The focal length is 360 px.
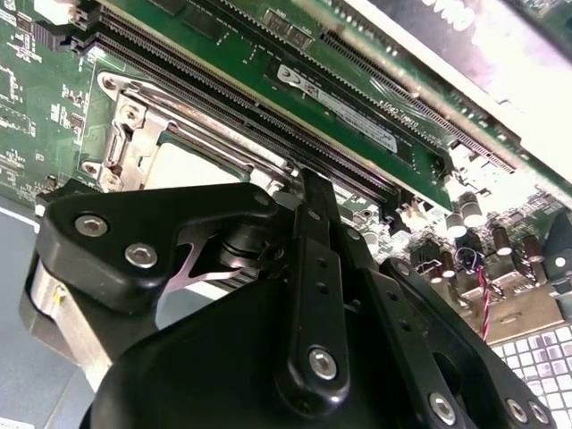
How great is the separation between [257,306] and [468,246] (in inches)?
5.14

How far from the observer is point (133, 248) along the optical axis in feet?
0.24

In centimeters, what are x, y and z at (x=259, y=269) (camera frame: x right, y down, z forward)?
(-0.8, 1.7, 10.8)

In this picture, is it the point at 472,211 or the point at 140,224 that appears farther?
the point at 472,211

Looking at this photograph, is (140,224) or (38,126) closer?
(140,224)

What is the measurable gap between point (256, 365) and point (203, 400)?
0.48 inches

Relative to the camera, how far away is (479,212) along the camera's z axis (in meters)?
0.15

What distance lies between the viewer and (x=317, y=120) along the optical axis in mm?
106

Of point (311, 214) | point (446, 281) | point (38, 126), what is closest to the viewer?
point (311, 214)

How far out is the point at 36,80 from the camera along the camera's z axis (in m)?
0.14

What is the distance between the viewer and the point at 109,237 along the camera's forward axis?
72 millimetres

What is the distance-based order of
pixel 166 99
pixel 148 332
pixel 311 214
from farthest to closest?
pixel 166 99 → pixel 311 214 → pixel 148 332

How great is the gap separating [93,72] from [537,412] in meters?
0.17

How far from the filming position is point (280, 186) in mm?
160

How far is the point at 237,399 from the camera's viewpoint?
57 mm

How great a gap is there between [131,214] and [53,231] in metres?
0.02

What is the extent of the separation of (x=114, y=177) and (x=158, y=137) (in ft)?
0.13

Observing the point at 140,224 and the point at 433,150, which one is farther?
the point at 433,150

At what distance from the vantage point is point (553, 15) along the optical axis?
10.1 centimetres

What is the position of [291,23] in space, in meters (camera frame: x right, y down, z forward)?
(0.002, -0.061, 0.114)

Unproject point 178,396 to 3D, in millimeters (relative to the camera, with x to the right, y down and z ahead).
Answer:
(-16, 28, 53)

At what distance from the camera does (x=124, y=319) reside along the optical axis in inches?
2.75
